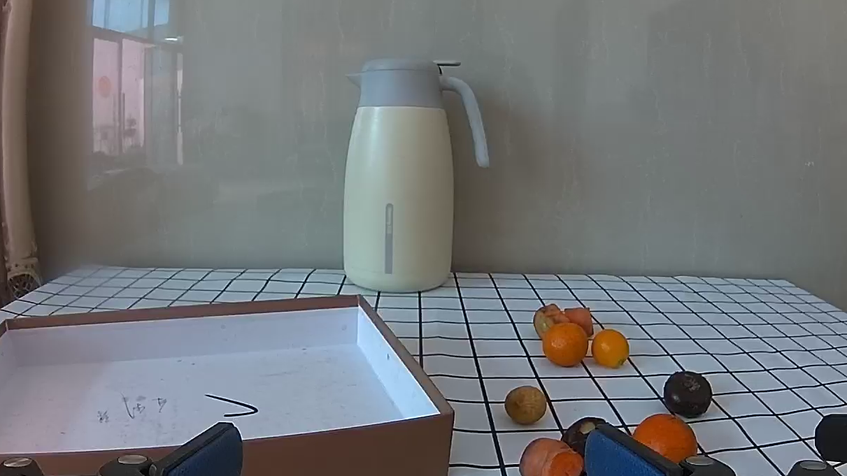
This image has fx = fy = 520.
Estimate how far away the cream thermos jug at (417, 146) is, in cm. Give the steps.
True span ≈ 27.0 cm
Edges: (411, 290), (421, 61)
Apparent span = √((421 - 411)² + (290 - 61)²) = 229 px
Distance from the camera = focal length × true span / apparent span = 520 × 27.0 / 229 = 61.3 cm
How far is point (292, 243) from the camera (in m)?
0.724
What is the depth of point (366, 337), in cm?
44.2
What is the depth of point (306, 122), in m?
0.676
